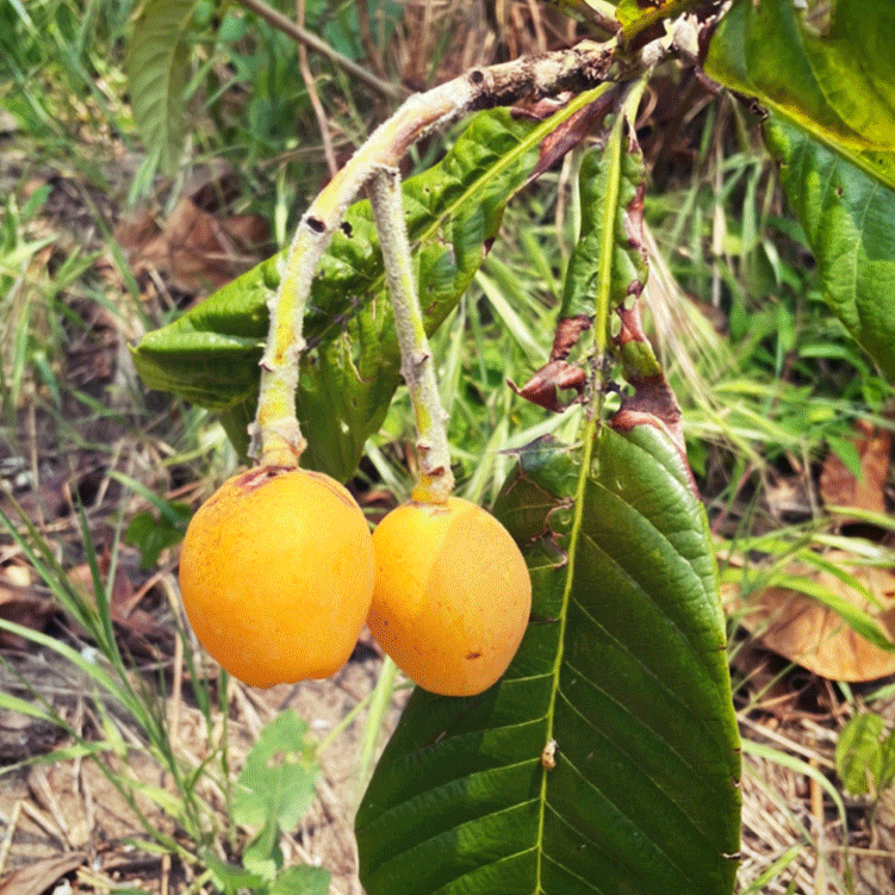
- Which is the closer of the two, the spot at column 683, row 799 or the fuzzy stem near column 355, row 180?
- the fuzzy stem near column 355, row 180
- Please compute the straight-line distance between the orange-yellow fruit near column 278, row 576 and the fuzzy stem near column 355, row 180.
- 3.0 inches
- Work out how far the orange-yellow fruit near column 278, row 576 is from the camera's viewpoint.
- 7.5 inches
